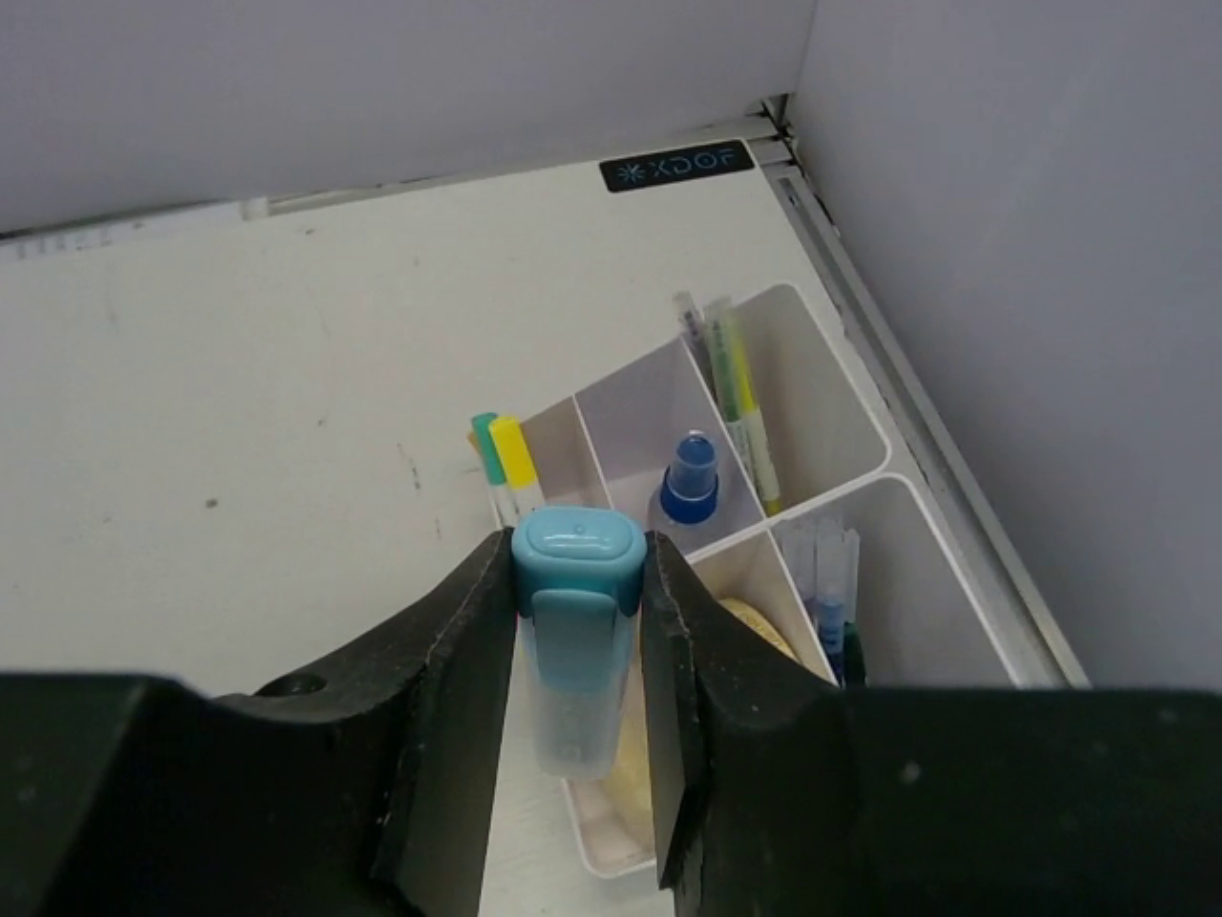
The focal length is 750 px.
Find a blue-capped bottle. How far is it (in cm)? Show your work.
Position in the image: (684, 497)
Opposite edges: (658, 488), (717, 495)
Size in pixels = √((717 - 658)² + (495 - 488)²) = 59 px
Real size ≈ 2.3 cm
Depth = focal length · real size / size in pixels = 750 · 2.3 / 59 = 29.2 cm
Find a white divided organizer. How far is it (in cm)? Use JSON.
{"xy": [913, 568], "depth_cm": 26.7}
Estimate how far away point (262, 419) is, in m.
0.435
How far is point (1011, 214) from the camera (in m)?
0.391
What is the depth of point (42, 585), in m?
0.385
